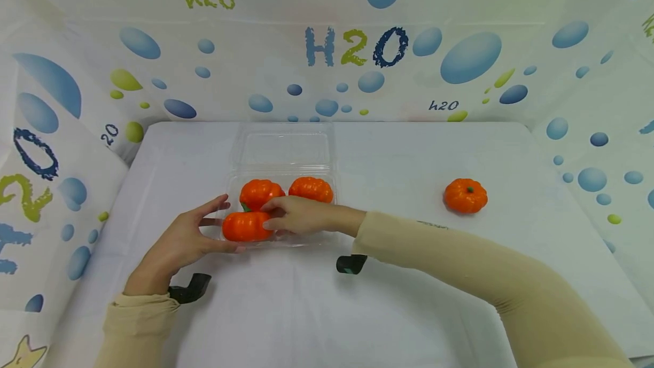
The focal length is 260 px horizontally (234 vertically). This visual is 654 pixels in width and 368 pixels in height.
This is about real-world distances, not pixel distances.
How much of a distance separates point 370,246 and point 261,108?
18.68 inches

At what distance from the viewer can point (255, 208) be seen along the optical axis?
18.29 inches

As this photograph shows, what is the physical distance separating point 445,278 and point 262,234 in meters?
0.28

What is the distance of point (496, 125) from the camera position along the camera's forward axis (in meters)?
0.70

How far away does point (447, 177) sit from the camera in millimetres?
599

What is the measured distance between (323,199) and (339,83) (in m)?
0.30

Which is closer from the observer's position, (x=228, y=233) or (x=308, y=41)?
(x=228, y=233)

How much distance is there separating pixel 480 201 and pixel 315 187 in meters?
0.34

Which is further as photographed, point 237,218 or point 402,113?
point 402,113

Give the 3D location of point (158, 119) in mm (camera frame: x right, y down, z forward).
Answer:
(-412, -177, 647)

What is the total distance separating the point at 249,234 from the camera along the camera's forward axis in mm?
418

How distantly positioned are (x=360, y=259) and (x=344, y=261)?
26 millimetres

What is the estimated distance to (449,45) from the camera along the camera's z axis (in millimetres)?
502

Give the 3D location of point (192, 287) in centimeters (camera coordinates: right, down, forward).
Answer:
(-19.4, 16.7, 38.2)

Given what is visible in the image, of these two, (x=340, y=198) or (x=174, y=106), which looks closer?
(x=340, y=198)

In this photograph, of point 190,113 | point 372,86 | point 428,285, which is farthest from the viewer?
point 190,113

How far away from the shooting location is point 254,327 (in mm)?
417

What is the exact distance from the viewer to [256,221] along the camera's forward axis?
1.387ft

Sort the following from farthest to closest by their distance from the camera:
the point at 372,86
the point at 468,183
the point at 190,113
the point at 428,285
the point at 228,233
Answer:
1. the point at 190,113
2. the point at 372,86
3. the point at 468,183
4. the point at 428,285
5. the point at 228,233

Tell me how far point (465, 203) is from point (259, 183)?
406 millimetres

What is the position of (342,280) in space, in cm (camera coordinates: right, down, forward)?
(2.8, 19.3, 46.4)

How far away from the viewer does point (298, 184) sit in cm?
47.7

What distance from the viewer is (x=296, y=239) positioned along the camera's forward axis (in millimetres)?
483
